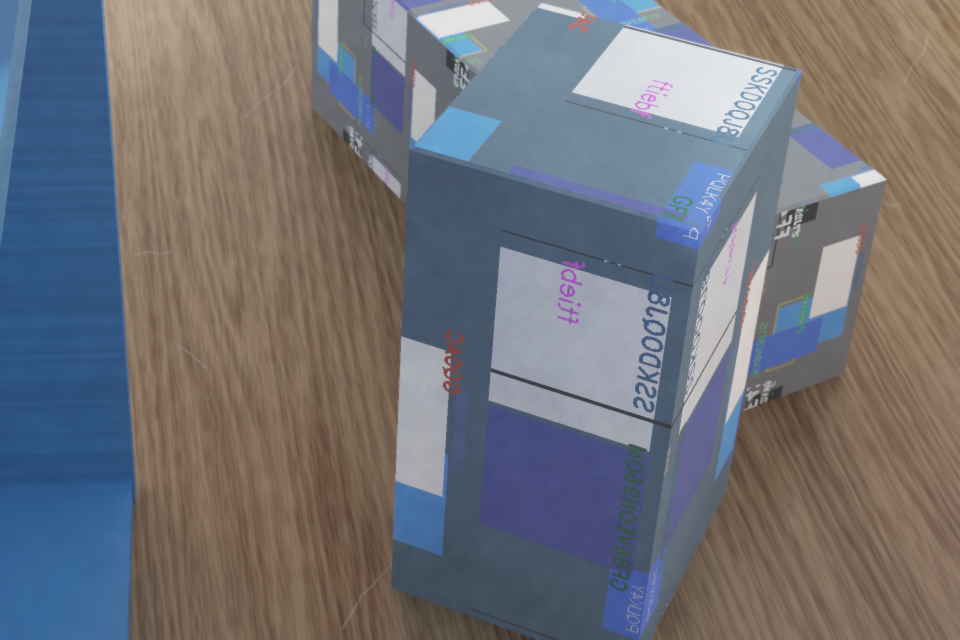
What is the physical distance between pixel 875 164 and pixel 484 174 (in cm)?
28.7

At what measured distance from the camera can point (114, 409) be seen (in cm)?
48.8

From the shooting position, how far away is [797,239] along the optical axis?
0.52 meters

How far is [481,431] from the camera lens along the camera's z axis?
1.466ft

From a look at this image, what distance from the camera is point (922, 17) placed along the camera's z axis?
74.5 cm

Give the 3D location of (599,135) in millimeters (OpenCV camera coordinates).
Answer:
(25, -39, 418)

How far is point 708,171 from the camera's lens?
40.9cm

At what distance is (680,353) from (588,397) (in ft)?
0.09

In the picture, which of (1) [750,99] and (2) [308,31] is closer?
(1) [750,99]

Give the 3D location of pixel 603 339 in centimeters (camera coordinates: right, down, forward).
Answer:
(2.6, 0.4, 41.7)

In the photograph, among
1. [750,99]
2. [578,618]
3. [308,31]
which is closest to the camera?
[750,99]

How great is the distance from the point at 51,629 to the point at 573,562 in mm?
124

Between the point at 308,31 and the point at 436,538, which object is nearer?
the point at 436,538

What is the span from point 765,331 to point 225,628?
0.552 feet

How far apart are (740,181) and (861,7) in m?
0.36

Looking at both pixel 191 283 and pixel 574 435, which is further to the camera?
pixel 191 283

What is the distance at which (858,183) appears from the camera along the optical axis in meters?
0.52

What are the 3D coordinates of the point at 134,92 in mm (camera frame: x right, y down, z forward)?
(-118, -78, 670)

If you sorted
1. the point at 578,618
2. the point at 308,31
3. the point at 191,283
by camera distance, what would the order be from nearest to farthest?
the point at 578,618 → the point at 191,283 → the point at 308,31

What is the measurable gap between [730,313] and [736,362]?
31mm

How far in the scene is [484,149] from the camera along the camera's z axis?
0.41 m

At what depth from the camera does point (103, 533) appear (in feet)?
1.60

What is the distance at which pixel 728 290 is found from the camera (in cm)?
44.0
